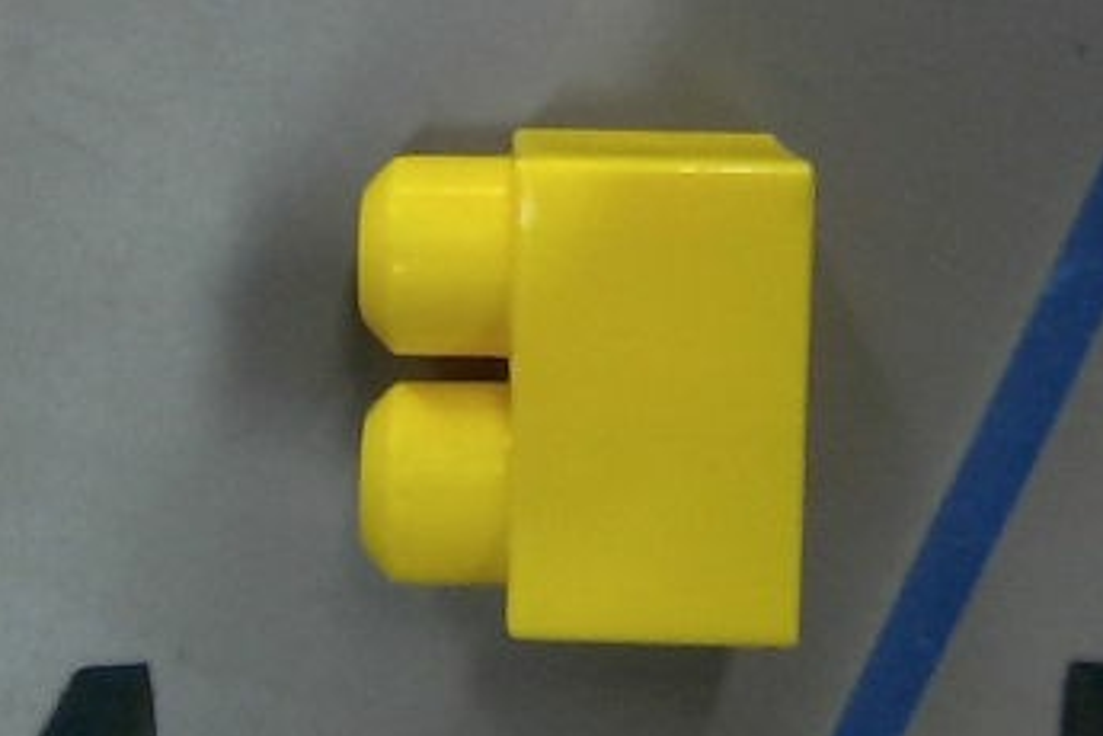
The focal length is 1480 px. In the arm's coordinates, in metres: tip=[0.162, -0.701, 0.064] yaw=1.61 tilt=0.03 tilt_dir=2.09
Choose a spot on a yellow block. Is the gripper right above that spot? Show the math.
Yellow block: pixel (628, 260)
Where the gripper would land: (596, 577)
Error right in the image ≈ 0.005 m
Error up in the image ≈ 0.041 m
Image right, in the arm's axes = (cos(yaw), sin(yaw)) = (cos(1.61), sin(1.61)) = (-0.039, 0.999)
Image up, in the arm's axes = (-sin(yaw), cos(yaw)) = (-0.999, -0.039)
Move = error right × image right + error up × image up = 0.005 × (-0.039, 0.999) + 0.041 × (-0.999, -0.039) = (-0.041, 0.003) m
Goal = tip + move = (0.162, -0.701) + (-0.041, 0.003) = (0.121, -0.698) m
Distance to move = √((-0.041)² + 0.003²) = 0.041 m
Lined up (within 0.02 m)? 0.041 ≥ 0.02, so no
